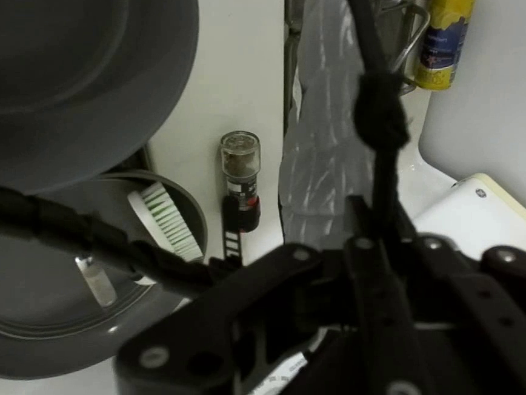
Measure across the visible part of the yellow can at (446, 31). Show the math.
True span: about 5.0 cm
Endpoints: (427, 27), (464, 36)
Span in pixels = sqrt((464 - 427)^2 + (36 - 27)^2) = 38 px
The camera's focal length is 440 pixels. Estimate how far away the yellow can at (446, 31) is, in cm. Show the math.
Depth = focal length * true span / span in pixels = 440 * 5.0 / 38 = 57.9 cm
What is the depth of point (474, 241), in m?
0.641
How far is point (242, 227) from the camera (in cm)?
52.6
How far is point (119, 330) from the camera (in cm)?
43.9
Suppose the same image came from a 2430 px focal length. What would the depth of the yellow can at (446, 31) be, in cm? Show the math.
Depth = focal length * true span / span in pixels = 2430 * 5.0 / 38 = 319.7 cm
